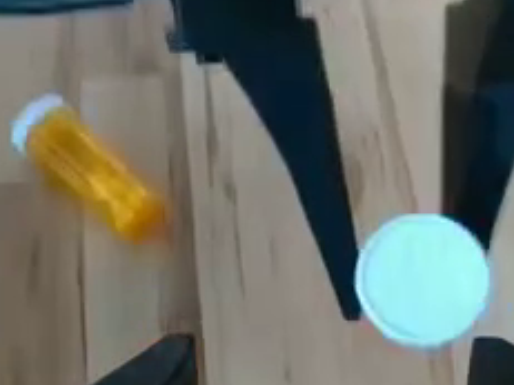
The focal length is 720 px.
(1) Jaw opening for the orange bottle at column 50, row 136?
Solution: 2.2 cm
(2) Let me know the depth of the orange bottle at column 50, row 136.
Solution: 28.0 cm
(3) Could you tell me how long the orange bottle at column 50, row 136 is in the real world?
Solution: 6.8 cm
